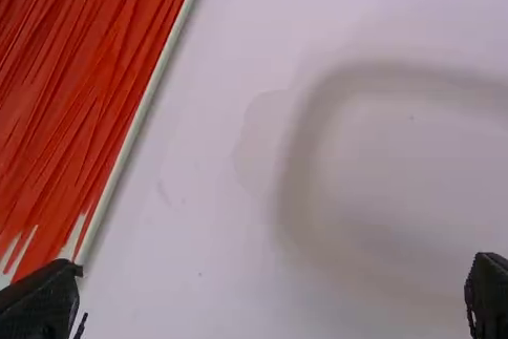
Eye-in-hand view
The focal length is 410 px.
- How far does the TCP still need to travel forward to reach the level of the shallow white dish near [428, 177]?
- Approximately 14.5 centimetres
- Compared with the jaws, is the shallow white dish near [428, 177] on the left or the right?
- Right
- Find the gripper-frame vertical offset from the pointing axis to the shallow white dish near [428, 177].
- Down by 6.5 centimetres
